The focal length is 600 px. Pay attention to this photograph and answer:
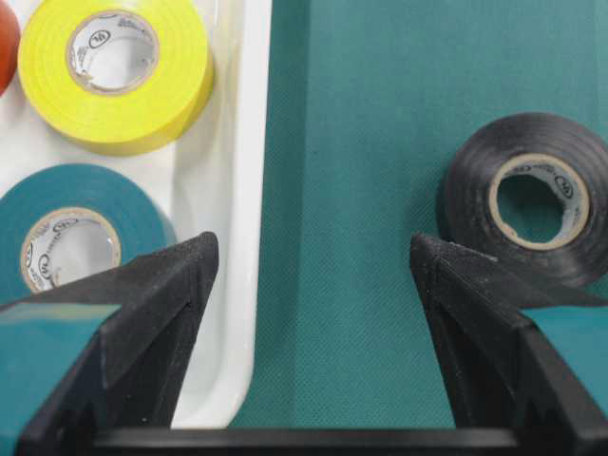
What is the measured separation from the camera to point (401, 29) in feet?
0.849

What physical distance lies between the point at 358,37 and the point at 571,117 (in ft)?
0.311

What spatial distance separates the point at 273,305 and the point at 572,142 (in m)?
0.129

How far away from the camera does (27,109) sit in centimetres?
25.2

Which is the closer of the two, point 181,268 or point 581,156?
point 181,268

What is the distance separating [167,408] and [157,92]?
0.461ft

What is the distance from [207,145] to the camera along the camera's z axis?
0.816ft

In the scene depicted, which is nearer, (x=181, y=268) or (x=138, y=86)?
(x=181, y=268)

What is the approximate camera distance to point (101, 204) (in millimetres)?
223

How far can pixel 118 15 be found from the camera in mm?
241

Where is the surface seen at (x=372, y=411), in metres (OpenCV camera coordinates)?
(0.030, 0.070, 0.226)

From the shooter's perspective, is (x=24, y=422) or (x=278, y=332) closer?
(x=24, y=422)

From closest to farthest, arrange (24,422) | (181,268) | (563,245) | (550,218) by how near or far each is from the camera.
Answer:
(24,422) → (181,268) → (563,245) → (550,218)

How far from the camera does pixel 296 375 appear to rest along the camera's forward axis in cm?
22.9

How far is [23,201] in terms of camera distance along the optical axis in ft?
0.733

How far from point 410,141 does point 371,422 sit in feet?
0.368

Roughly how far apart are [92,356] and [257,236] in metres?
0.111

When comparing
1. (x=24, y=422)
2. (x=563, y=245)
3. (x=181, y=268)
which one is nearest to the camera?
(x=24, y=422)

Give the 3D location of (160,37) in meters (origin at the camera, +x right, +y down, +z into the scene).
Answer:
(-0.053, -0.074, 0.239)

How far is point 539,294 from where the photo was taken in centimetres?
10.9

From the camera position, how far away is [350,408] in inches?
8.92

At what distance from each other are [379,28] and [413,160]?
61mm

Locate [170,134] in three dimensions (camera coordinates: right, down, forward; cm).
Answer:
(-5.0, -3.6, 24.2)
